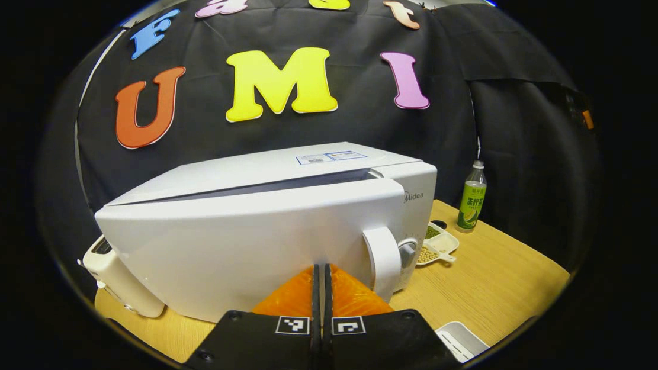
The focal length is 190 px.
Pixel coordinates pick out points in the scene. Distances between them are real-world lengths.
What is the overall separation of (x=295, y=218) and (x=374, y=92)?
23.47 inches

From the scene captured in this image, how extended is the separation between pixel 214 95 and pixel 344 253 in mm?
570

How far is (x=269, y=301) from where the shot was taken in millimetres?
84

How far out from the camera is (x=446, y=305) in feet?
0.671

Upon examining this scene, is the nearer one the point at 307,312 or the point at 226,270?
the point at 307,312

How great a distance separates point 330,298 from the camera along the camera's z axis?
8.9cm

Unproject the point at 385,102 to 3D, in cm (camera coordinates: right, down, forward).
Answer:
(19.3, -31.8, 56.4)

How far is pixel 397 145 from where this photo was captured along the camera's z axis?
61.4 centimetres

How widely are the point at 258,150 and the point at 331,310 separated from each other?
505 millimetres

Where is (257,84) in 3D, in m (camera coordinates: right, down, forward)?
(-0.208, -0.336, 0.458)

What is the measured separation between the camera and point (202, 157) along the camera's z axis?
44.3 cm

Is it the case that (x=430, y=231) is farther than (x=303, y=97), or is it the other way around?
(x=303, y=97)

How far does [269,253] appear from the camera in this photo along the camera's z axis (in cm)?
12.2

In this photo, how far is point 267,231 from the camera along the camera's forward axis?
0.117 meters

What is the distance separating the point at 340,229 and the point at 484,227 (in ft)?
1.681

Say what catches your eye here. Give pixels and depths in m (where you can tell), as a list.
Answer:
- white microwave [281, 171]: 0.178 m
- small white appliance [121, 283]

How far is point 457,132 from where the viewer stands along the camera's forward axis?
63.9 cm

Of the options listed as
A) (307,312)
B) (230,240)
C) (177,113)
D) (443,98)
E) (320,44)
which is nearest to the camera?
(307,312)
